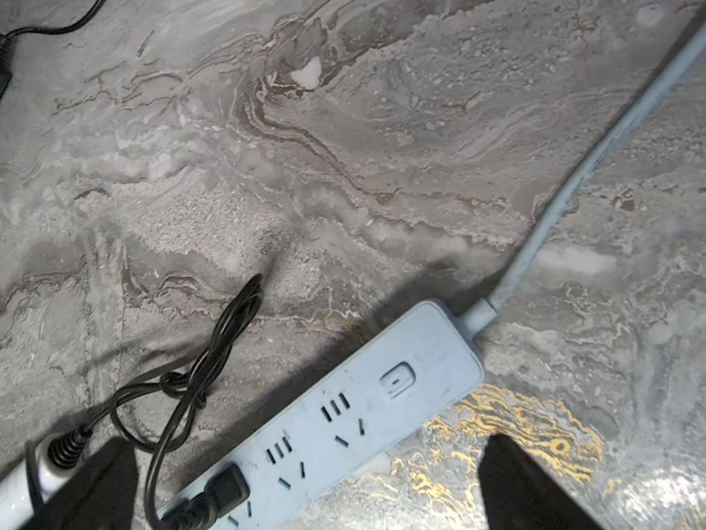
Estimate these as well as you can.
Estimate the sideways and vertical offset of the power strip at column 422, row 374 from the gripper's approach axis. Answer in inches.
2.1 in right; 2.8 in down.
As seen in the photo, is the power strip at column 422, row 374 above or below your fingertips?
Above.
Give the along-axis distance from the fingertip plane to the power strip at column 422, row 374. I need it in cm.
9.6 cm.
